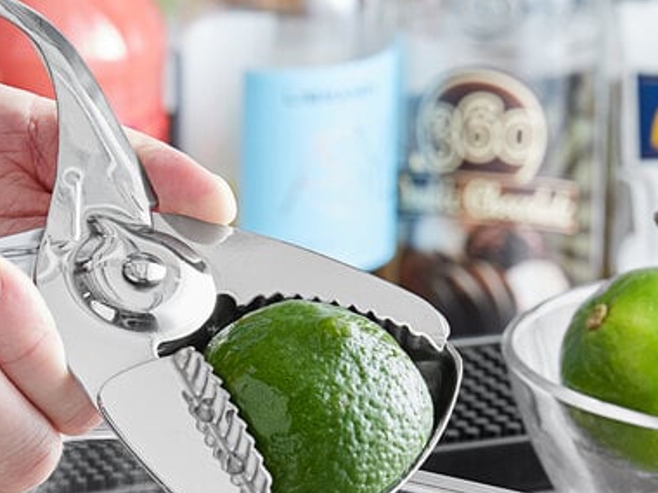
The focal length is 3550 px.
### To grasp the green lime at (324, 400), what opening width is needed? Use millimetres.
Maybe 52 mm.

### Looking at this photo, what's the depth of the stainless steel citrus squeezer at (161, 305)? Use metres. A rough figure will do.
About 0.83 m.

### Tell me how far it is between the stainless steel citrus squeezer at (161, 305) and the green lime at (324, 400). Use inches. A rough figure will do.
About 2 in.

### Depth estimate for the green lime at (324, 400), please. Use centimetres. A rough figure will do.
Somewhere near 81 cm.

